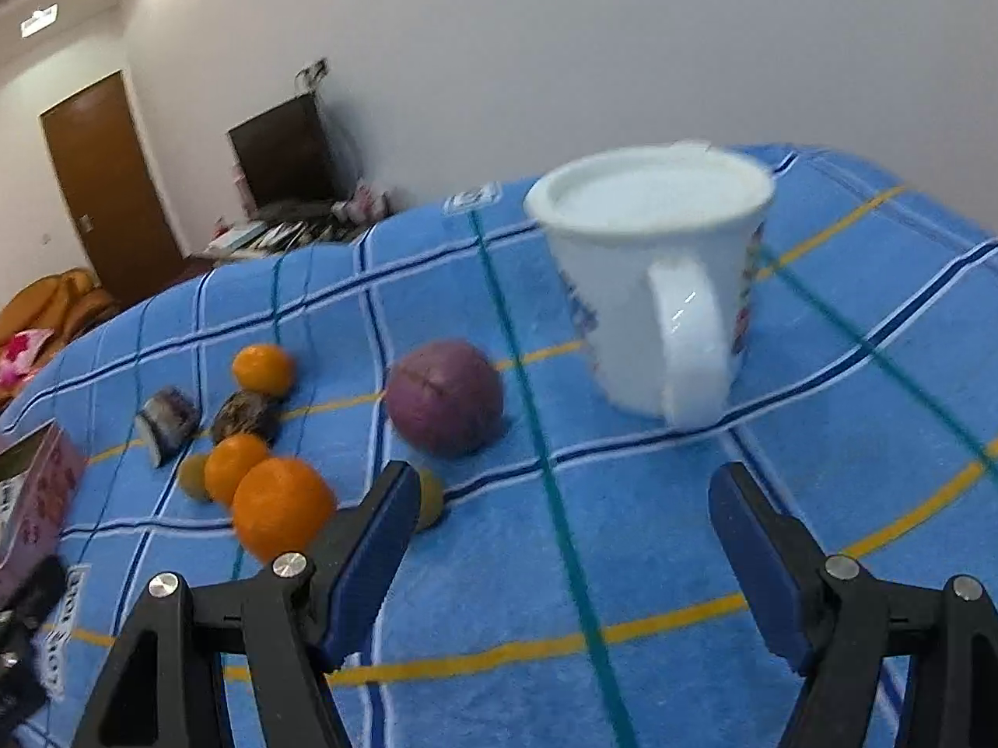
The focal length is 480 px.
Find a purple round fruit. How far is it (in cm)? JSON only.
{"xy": [442, 394], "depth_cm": 18.3}
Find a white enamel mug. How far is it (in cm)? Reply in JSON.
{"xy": [654, 232], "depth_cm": 14.9}
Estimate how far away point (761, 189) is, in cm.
16.1
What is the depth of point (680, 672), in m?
0.113
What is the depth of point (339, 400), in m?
0.257
